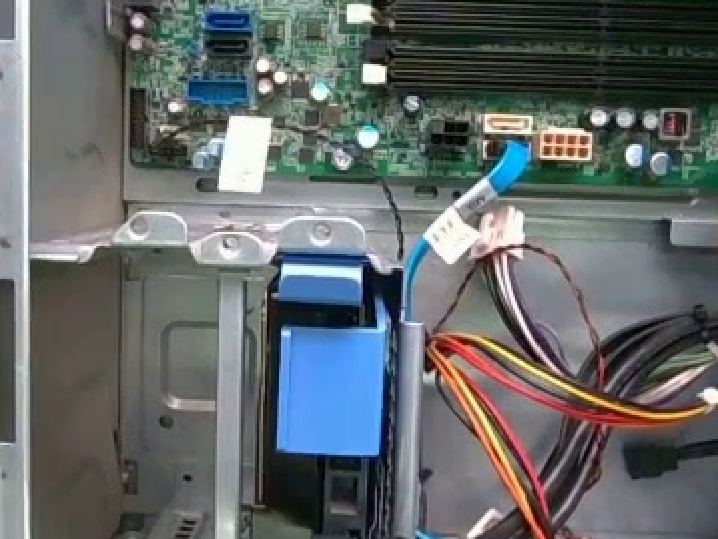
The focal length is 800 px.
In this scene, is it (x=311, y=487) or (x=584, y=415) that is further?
(x=584, y=415)

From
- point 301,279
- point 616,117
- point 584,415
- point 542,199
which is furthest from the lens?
point 542,199

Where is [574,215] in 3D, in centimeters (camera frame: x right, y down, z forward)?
(8.2, -2.1, 30.7)

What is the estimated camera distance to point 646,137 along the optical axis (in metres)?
0.294

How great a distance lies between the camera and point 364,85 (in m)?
0.290

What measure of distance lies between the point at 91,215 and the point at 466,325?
14.6cm

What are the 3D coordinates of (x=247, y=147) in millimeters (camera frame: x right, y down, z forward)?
(-33, -36, 234)

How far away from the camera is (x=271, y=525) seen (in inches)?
6.58

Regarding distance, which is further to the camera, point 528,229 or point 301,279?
point 528,229

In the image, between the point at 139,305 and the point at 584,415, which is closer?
the point at 584,415

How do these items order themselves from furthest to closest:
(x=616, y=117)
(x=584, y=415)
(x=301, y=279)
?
(x=616, y=117) > (x=584, y=415) > (x=301, y=279)

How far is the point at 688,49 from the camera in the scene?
291 mm

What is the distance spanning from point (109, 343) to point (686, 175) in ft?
0.733

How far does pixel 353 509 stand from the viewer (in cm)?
16.7

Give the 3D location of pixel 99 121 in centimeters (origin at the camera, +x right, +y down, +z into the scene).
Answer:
(-8.8, -5.0, 26.4)

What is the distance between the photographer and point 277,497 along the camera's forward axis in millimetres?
166

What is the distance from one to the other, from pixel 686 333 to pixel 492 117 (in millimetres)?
99

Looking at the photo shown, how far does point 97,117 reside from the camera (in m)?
0.262

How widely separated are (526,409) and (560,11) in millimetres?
150

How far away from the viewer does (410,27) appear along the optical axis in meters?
0.284

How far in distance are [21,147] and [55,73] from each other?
9.1 centimetres

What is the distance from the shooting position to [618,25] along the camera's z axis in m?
0.287

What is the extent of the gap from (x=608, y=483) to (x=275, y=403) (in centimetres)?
21.0
